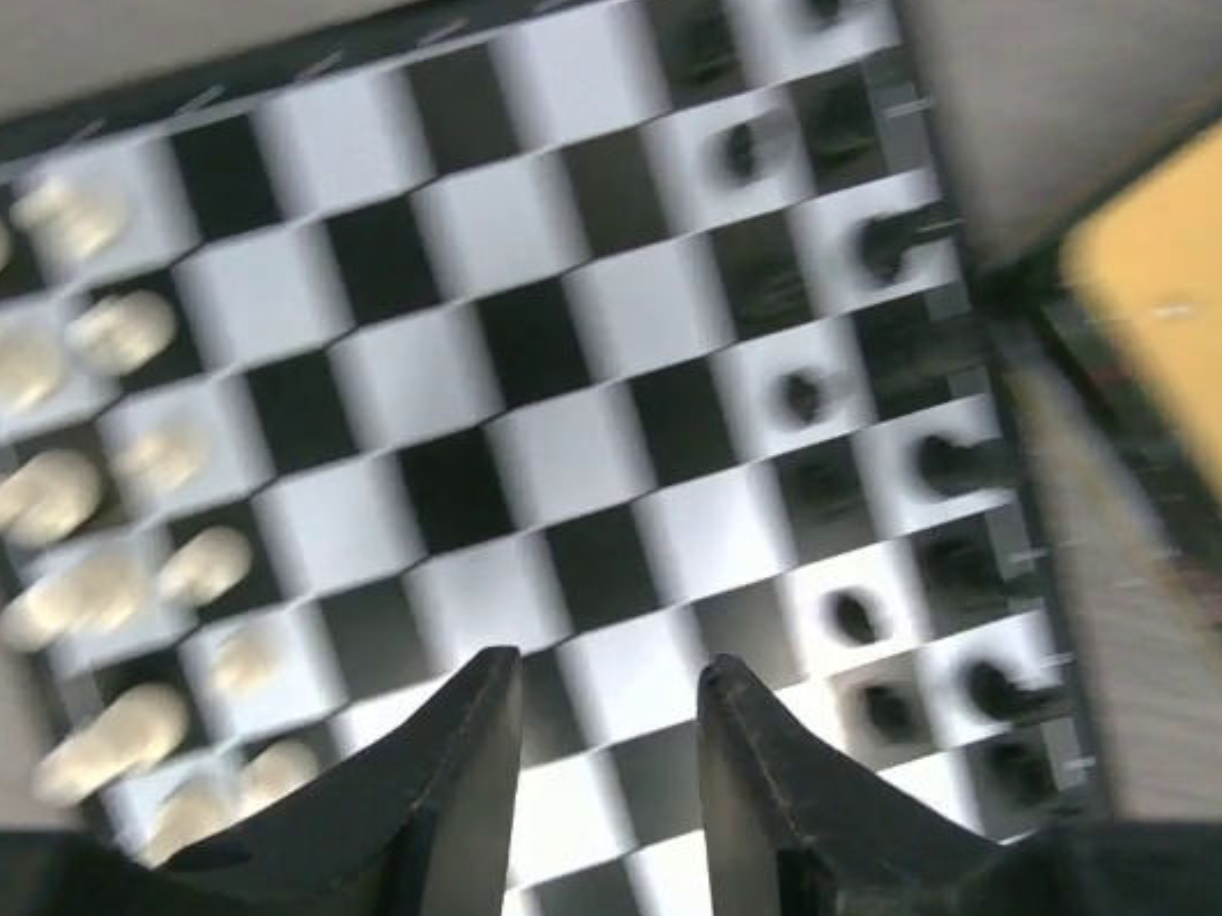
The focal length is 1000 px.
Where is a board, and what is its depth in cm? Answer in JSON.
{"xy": [443, 355], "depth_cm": 26.3}
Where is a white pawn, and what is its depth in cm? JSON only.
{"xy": [35, 505], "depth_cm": 25.4}
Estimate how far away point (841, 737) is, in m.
0.28
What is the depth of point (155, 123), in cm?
25.4
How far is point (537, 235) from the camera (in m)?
0.26
